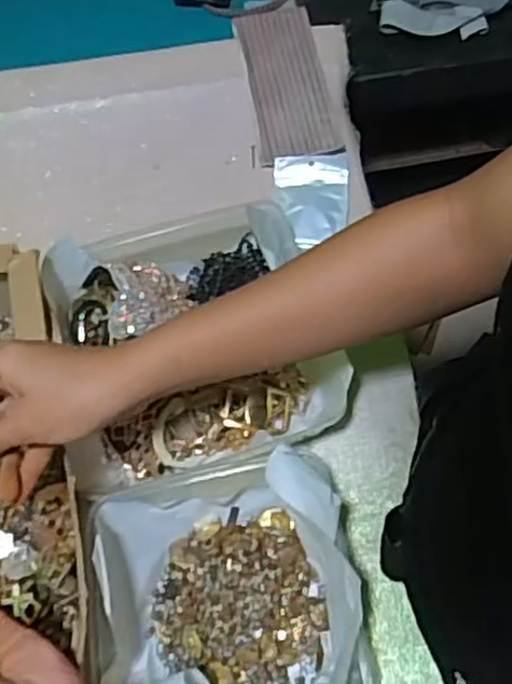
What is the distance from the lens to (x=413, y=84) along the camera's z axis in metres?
0.89

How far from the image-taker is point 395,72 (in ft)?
2.86

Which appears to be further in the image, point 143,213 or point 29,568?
point 143,213

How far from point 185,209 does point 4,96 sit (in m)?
0.22

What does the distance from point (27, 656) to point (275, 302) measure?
0.23 meters

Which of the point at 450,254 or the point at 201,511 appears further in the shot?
the point at 201,511

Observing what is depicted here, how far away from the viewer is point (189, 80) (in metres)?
0.72

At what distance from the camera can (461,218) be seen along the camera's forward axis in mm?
376

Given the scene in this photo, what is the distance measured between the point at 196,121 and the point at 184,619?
43.6cm

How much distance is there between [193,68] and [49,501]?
438 millimetres

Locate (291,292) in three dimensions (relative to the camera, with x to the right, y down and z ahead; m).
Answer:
(0.021, -0.029, 0.418)

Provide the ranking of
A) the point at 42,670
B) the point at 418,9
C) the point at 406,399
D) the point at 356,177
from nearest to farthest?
the point at 42,670 < the point at 406,399 < the point at 356,177 < the point at 418,9

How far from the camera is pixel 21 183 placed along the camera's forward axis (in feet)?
2.28

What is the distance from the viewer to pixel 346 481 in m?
0.58

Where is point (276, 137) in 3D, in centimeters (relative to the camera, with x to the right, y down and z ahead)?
(2.0, -20.0, 69.2)

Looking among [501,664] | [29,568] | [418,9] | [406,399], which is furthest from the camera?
[418,9]

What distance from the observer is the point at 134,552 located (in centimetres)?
53.9

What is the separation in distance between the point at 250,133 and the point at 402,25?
341mm

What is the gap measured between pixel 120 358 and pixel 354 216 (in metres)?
0.31

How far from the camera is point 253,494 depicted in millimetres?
556

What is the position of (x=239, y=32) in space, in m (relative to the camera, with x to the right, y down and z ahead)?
(-0.018, -0.317, 0.715)

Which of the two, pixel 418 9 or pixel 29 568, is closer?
pixel 29 568

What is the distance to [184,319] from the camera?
1.403 feet
